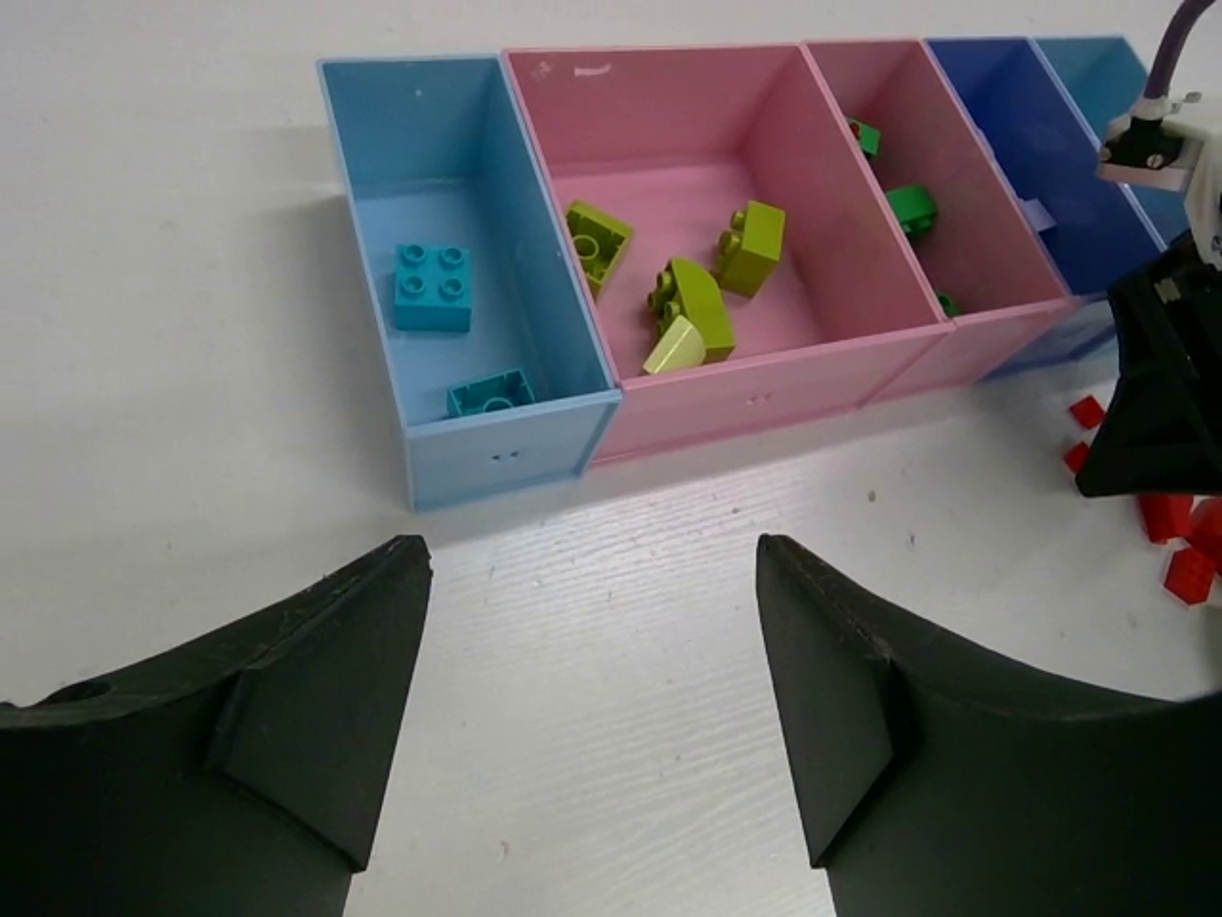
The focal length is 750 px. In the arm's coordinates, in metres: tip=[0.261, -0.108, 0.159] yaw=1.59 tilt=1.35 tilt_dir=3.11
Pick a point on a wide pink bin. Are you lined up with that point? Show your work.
Wide pink bin: pixel (764, 392)
Going straight down, the gripper lands at: (513, 682)
Error right in the picture ≈ 0.092 m
Error up in the picture ≈ 0.109 m
Picture right, in the arm's axes = (cos(yaw), sin(yaw)) = (cos(1.59), sin(1.59)) = (-0.019, 1.000)
Picture up, in the arm's axes = (-sin(yaw), cos(yaw)) = (-1.000, -0.019)
Move = error right · picture right + error up · picture up = 0.092 · (-0.019, 1.000) + 0.109 · (-1.000, -0.019) = (-0.111, 0.090) m
New position = tip + move = (0.261, -0.108) + (-0.111, 0.090) = (0.150, -0.018) m
Length of the move = √((-0.111)² + 0.090²) = 0.143 m
Lined up (within 0.02 m)? 0.143 ≥ 0.02, so no
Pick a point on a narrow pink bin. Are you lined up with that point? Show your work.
Narrow pink bin: pixel (993, 268)
Going straight down, the gripper lands at: (513, 682)
Error right in the picture ≈ 0.220 m
Error up in the picture ≈ 0.196 m
Picture right, in the arm's axes = (cos(yaw), sin(yaw)) = (cos(1.59), sin(1.59)) = (-0.019, 1.000)
Picture up, in the arm's axes = (-sin(yaw), cos(yaw)) = (-1.000, -0.019)
Move = error right · picture right + error up · picture up = 0.220 · (-0.019, 1.000) + 0.196 · (-1.000, -0.019) = (-0.200, 0.216) m
New position = tip + move = (0.261, -0.108) + (-0.200, 0.216) = (0.061, 0.108) m
Length of the move = √((-0.200)² + 0.216²) = 0.294 m
Lined up (within 0.02 m)? 0.294 ≥ 0.02, so no
